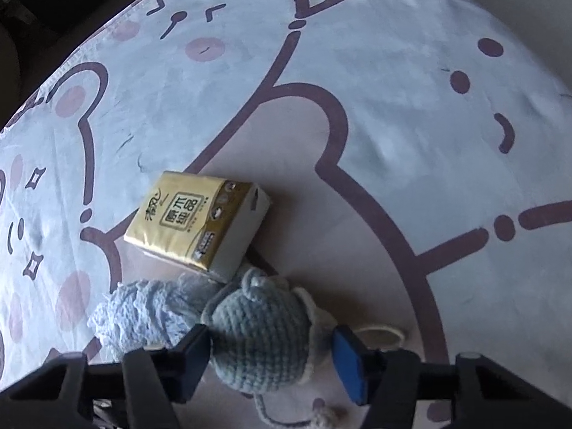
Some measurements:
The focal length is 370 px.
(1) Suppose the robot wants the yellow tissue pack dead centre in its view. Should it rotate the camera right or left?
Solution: left
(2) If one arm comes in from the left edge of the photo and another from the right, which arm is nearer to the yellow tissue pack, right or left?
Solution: left
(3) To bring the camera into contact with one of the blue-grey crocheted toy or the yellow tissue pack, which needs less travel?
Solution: the blue-grey crocheted toy
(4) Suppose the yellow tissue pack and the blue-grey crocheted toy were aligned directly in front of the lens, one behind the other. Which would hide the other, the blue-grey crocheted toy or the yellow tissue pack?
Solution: the blue-grey crocheted toy
